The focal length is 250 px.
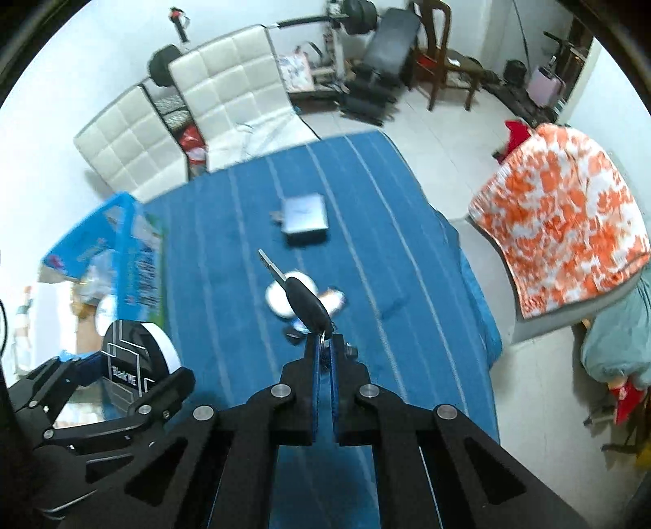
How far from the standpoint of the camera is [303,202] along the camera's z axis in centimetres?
31.1

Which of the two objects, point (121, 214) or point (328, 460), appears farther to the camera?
point (121, 214)

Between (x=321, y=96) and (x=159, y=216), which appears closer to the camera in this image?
(x=159, y=216)

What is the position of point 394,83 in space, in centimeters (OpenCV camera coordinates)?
(42.2, -114.3, 111.7)

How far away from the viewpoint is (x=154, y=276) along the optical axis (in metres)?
0.297

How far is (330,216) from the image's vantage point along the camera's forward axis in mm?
331

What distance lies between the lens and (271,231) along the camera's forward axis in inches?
13.06

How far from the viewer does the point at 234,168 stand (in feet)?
1.244

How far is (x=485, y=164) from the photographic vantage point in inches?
47.61

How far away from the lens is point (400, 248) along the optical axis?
0.305 m

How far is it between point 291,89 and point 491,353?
1894 millimetres

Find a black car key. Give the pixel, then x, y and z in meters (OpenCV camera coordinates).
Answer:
[306, 303], at (-0.008, 0.014, 0.126)

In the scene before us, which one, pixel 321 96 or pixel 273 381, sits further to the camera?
pixel 321 96

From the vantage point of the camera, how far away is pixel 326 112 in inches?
57.56

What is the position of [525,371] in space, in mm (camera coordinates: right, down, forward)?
(899, 421, 784)

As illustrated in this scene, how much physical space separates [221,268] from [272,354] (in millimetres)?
135

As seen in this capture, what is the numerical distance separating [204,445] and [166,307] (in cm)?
32.8

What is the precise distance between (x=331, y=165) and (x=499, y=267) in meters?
0.538
